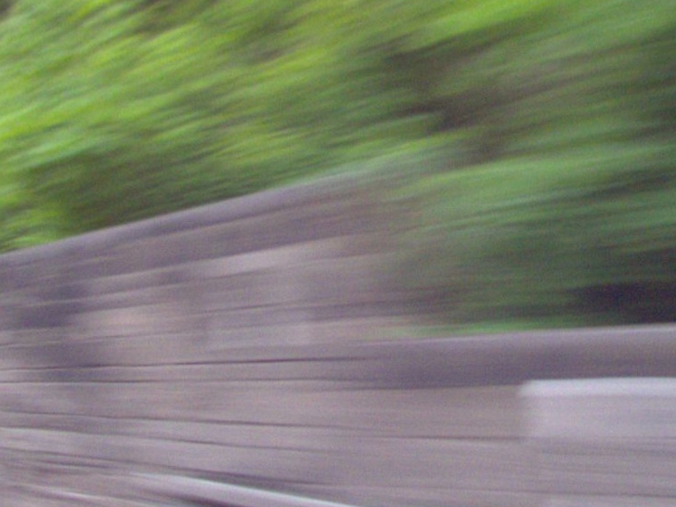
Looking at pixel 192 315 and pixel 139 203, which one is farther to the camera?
pixel 139 203

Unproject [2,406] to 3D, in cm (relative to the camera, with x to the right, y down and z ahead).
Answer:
(-302, 136, 872)

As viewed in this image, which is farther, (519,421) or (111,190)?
(111,190)

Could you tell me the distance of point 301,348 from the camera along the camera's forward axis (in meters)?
5.55

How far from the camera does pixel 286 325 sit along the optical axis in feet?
18.5

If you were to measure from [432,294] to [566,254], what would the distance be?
179 cm

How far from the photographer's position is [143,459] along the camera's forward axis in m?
6.69

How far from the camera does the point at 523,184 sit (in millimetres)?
6658

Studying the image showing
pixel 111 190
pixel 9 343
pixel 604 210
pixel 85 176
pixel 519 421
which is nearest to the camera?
pixel 519 421

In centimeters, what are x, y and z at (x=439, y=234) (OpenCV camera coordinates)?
(60, -10, 540)

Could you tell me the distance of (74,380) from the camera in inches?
304

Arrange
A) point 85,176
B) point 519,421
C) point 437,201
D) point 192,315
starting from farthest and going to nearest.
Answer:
point 85,176, point 192,315, point 437,201, point 519,421

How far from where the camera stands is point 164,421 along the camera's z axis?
21.6 feet

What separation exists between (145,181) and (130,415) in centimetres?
591

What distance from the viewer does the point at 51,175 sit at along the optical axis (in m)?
12.7

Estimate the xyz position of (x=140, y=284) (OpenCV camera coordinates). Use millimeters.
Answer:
(-1441, 239, 7106)

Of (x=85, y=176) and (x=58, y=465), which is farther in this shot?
(x=85, y=176)

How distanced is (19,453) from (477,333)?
5.09m

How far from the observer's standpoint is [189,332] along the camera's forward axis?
6.49 meters

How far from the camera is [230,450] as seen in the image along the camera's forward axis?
5.94m

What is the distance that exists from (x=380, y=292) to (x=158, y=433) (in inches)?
90.8

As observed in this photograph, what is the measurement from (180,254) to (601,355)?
3.32 metres

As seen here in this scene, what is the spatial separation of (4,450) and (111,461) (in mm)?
1960
